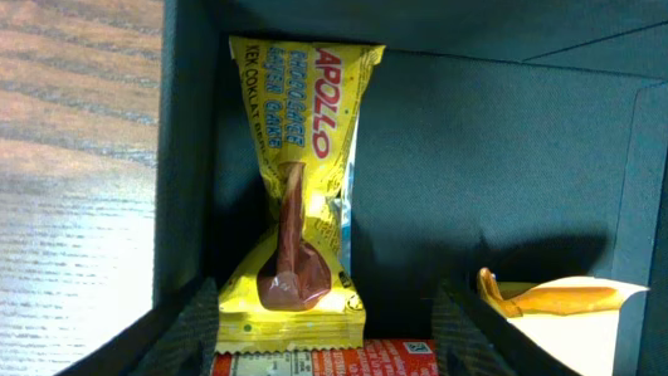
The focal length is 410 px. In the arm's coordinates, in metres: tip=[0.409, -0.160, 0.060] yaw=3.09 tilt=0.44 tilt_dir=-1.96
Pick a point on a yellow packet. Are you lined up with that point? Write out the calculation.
Yellow packet: at (289, 303)
Going straight down, the gripper lands at: (304, 260)
Offset right in the picture ≈ -0.004 m
Offset up in the picture ≈ -0.013 m
Picture right, in the arm's axes = (cos(yaw), sin(yaw)) = (cos(3.09), sin(3.09)) = (-0.999, 0.052)
Picture up, in the arm's axes = (-sin(yaw), cos(yaw)) = (-0.052, -0.999)
Move = offset right · picture right + offset up · picture up = -0.004 · (-0.999, 0.052) + (-0.013) · (-0.052, -0.999) = (0.005, 0.013) m
Target = tip + move = (0.409, -0.160) + (0.005, 0.013) = (0.414, -0.147) m
Distance to move = √(0.005² + 0.013²) = 0.014 m
Lined up (within 0.02 m)? 0.014 < 0.02, so yes
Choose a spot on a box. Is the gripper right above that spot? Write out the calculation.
Box: at (539, 154)
Going straight down, the gripper lands at: (304, 260)
Offset right in the picture ≈ 0.103 m
Offset up in the picture ≈ 0.031 m
Picture right, in the arm's axes = (cos(yaw), sin(yaw)) = (cos(3.09), sin(3.09)) = (-0.999, 0.052)
Picture up, in the arm's axes = (-sin(yaw), cos(yaw)) = (-0.052, -0.999)
Move = offset right · picture right + offset up · picture up = 0.103 · (-0.999, 0.052) + 0.031 · (-0.052, -0.999) = (-0.105, -0.026) m
Target = tip + move = (0.409, -0.160) + (-0.105, -0.026) = (0.304, -0.186) m
Distance to move = √((-0.105)² + (-0.026)²) = 0.108 m
Lined up (within 0.02 m)? 0.108 ≥ 0.02, so no
